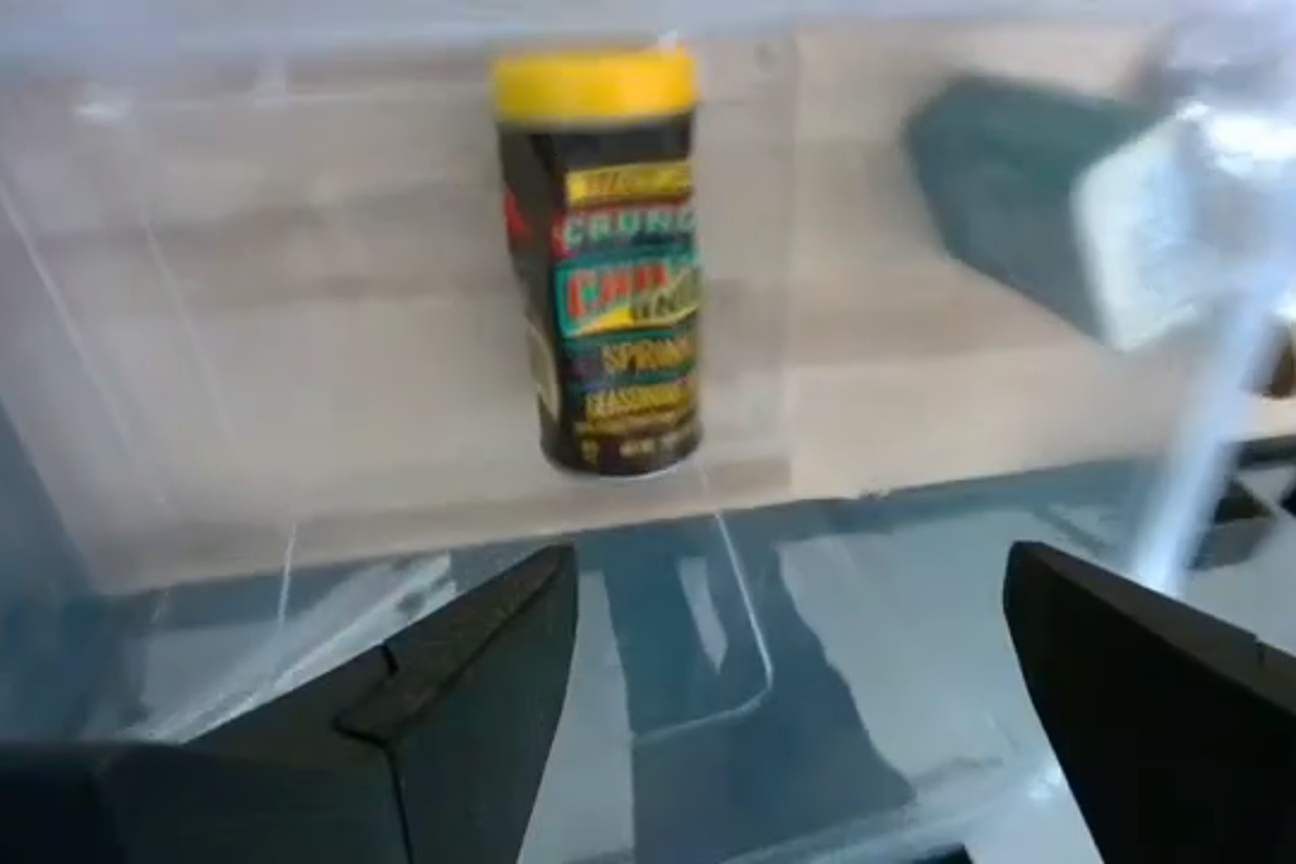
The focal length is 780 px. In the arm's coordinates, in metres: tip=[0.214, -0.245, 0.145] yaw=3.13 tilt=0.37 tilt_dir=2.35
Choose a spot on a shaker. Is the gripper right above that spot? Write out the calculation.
Shaker: at (601, 260)
Spot straight below the gripper: (648, 278)
Offset right in the image ≈ -0.012 m
Offset up in the image ≈ 0.006 m
Image right, in the arm's axes = (cos(yaw), sin(yaw)) = (cos(3.13), sin(3.13)) = (-1.000, 0.012)
Image up, in the arm's axes = (-sin(yaw), cos(yaw)) = (-0.012, -1.000)
Move = offset right * image right + offset up * image up = -0.012 * (-1.000, 0.012) + 0.006 * (-0.012, -1.000) = (0.012, -0.006) m
Target = tip + move = (0.214, -0.245) + (0.012, -0.006) = (0.226, -0.251) m
Length of the move = sqrt(0.012^2 + (-0.006)^2) = 0.013 m
Lined up (within 0.02 m)? 0.013 < 0.02, so yes
